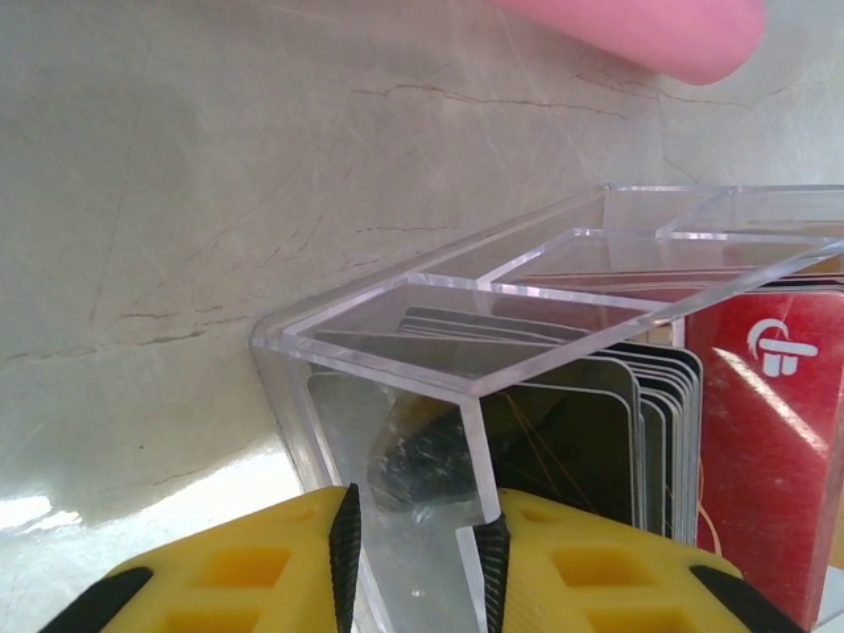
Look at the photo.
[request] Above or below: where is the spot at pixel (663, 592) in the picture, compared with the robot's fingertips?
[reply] Below.
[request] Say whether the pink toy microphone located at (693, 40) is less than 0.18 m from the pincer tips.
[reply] Yes.
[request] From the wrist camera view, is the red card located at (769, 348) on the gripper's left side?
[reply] No.
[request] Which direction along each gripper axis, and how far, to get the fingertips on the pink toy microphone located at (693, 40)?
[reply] Right 0.057 m; up 0.077 m; forward 0.052 m.
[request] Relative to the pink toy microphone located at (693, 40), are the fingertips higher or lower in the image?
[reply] Lower.
